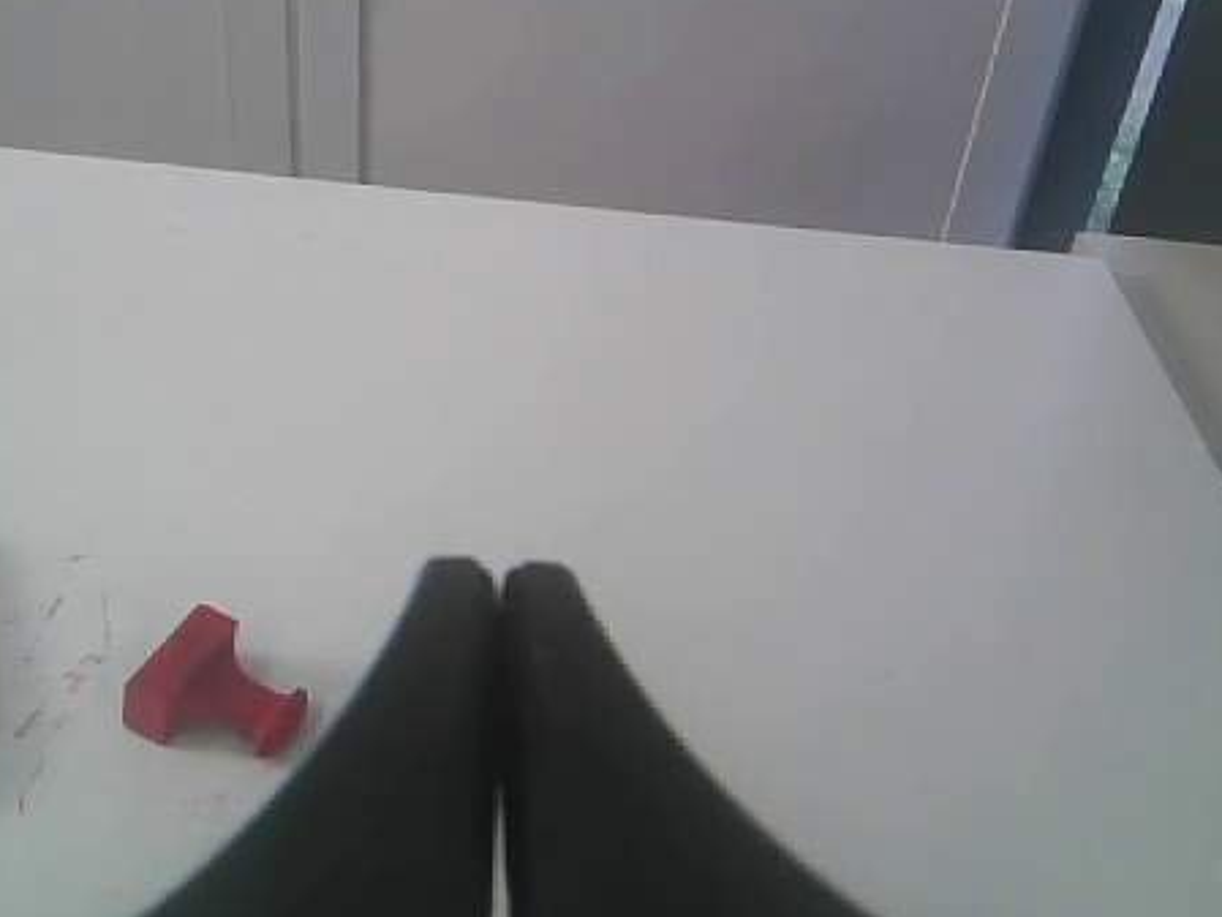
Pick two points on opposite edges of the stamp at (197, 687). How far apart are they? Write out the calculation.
Actual span ≈ 5.2 cm
Edges: (155, 649), (272, 755)
Span in pixels = sqrt((272 - 155)^2 + (755 - 649)^2) = 158 px
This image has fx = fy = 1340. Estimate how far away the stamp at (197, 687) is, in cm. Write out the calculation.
Depth = focal length * actual span / span in pixels = 1340 * 5.2 / 158 = 44.1 cm
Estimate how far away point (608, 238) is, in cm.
74.8
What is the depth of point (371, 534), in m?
0.53
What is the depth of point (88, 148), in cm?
111.1
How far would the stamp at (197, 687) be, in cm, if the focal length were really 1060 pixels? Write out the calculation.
Depth = focal length * actual span / span in pixels = 1060 * 5.2 / 158 = 34.9 cm
